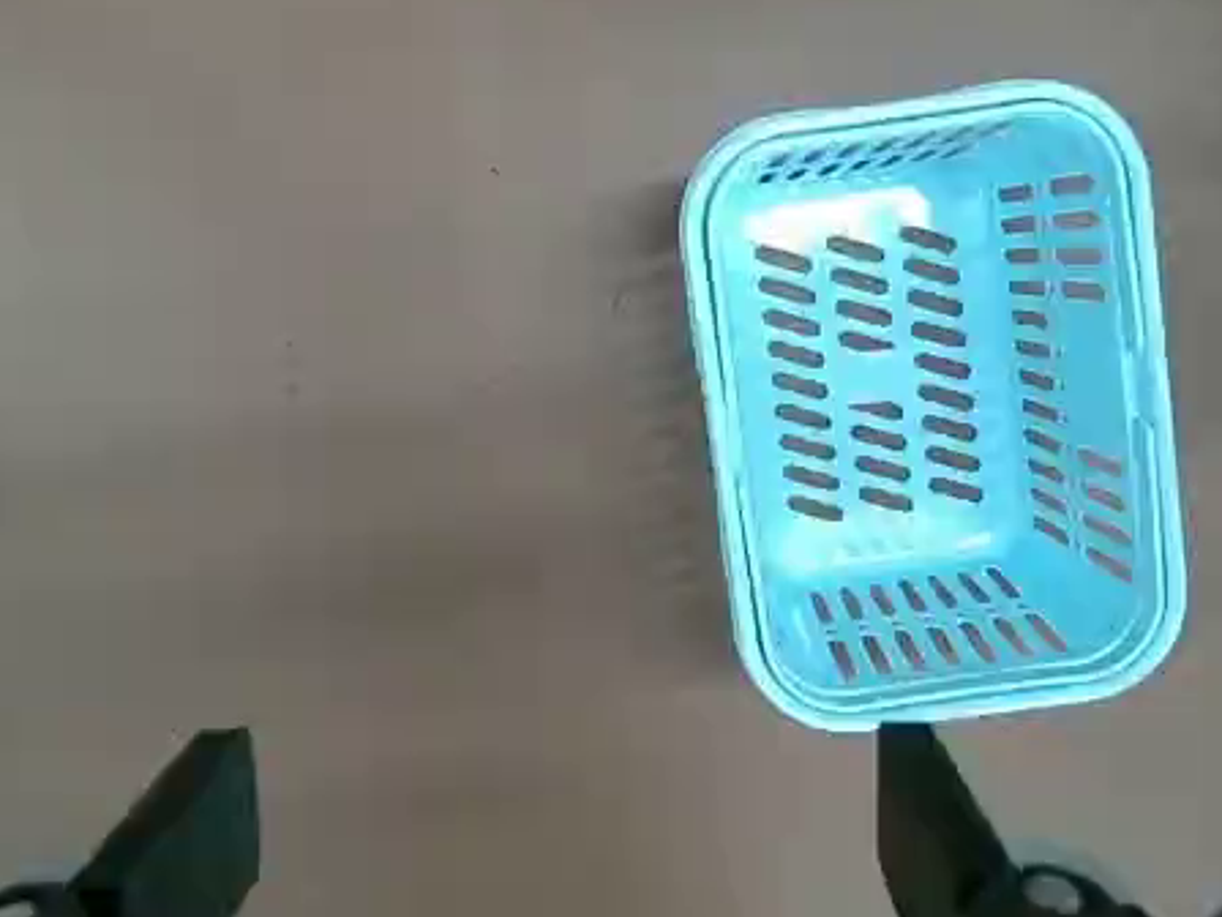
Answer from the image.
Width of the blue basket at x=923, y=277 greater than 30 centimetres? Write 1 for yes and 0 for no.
0
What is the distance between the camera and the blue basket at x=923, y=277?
The blue basket at x=923, y=277 sits about 58.8 centimetres away.
